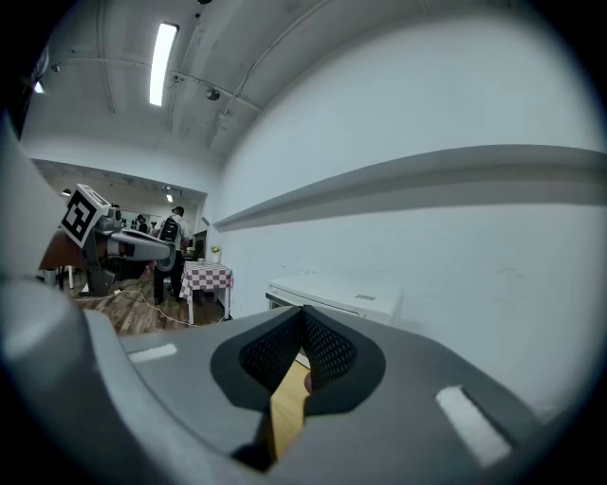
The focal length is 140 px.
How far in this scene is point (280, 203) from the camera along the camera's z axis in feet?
3.66

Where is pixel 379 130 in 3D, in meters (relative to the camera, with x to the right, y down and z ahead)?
(0.329, -0.466, 0.490)

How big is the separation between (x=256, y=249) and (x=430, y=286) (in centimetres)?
138.7

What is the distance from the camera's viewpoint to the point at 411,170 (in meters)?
0.49

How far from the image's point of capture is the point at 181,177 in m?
2.25

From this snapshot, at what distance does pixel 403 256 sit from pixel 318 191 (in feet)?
1.90

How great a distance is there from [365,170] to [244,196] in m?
1.28

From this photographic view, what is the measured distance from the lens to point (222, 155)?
2.77 meters

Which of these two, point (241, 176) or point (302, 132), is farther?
point (241, 176)

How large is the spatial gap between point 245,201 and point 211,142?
89.49 inches

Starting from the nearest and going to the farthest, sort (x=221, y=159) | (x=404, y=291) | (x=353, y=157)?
(x=404, y=291) < (x=353, y=157) < (x=221, y=159)

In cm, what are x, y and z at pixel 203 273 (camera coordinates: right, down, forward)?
(-129.2, 45.7, 160.6)

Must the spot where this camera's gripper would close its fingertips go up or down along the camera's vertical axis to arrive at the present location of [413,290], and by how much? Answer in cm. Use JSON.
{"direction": "down", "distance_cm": 16.1}

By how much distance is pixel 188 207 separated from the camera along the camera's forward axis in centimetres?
370.5

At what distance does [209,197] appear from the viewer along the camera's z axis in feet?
8.76

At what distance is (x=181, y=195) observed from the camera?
3344mm

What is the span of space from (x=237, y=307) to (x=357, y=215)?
1811 mm

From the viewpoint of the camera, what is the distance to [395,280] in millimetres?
539

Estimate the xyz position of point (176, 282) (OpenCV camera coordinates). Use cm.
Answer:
(-229.3, 81.4, 203.6)

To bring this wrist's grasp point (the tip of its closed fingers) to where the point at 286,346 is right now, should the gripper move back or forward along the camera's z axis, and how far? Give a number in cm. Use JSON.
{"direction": "back", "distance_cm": 2.2}

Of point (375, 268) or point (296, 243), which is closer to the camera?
point (375, 268)

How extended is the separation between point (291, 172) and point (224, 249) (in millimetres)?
1989

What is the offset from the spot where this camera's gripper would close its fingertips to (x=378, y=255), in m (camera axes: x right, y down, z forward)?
(0.351, 0.026, 0.502)

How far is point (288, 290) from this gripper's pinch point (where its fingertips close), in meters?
0.36

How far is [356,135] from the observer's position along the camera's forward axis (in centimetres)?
57.3

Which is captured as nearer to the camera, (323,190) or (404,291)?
(404,291)

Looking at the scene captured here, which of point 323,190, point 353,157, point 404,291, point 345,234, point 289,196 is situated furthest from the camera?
point 289,196
